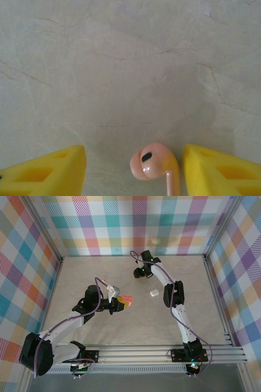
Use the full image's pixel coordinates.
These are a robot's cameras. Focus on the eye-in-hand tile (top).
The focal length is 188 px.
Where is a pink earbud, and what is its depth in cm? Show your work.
Position in the image: (152, 162)
Edge pixels: (136, 153), (178, 179)
Size in pixels = √((178 − 136)² + (179 − 153)²) = 49 px
Actual size ≈ 2.4 cm
Depth = focal length × actual size / size in pixels = 188 × 2.4 / 49 = 9.2 cm
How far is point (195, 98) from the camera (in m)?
0.092
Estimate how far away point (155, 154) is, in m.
0.092
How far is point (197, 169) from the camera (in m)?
0.072
